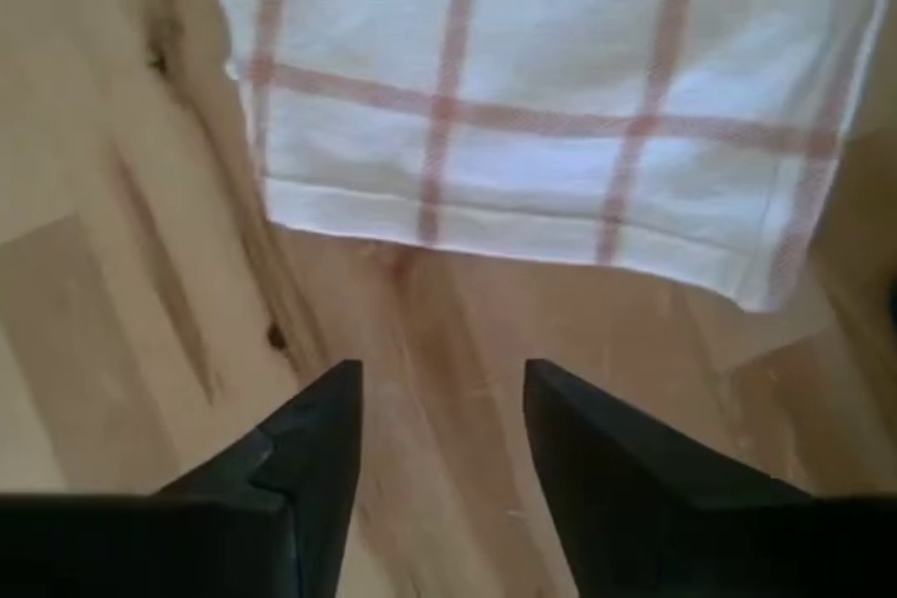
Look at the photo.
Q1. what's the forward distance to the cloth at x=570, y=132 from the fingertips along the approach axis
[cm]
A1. around 8.4 cm

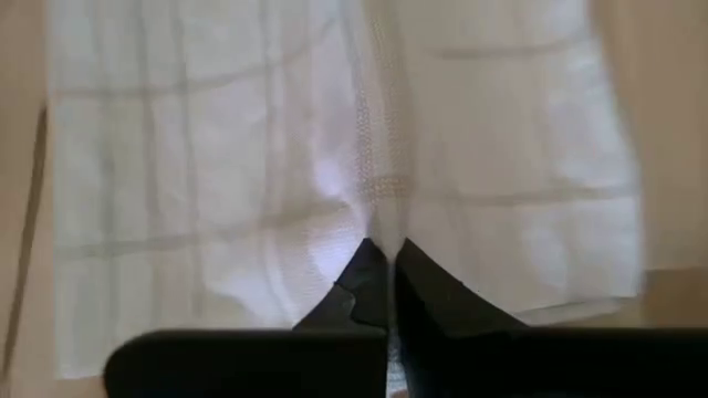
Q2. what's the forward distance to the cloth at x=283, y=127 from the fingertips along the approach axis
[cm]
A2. around 8.2 cm

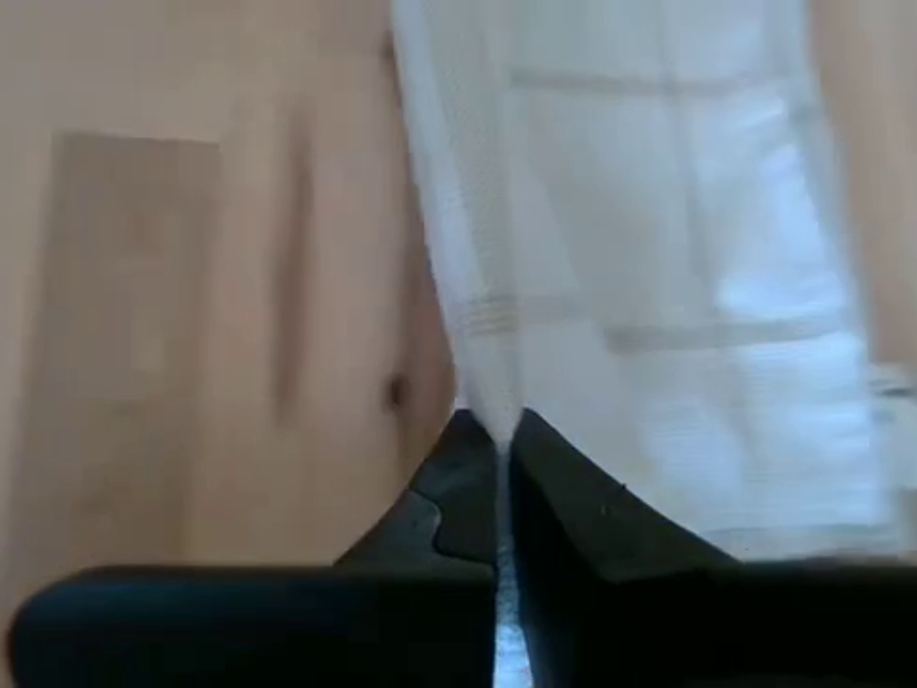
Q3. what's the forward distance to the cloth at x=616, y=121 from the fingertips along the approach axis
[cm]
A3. around 10.0 cm

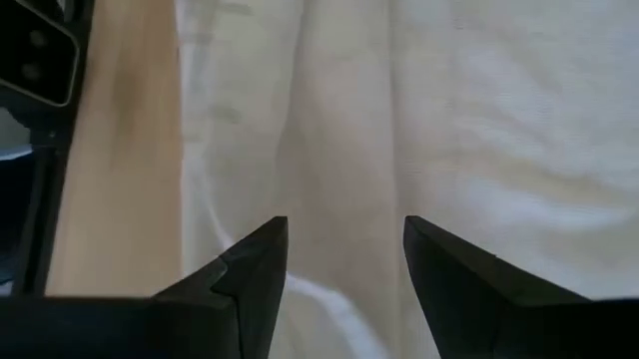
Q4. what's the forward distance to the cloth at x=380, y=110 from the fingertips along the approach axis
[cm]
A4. around 8.1 cm

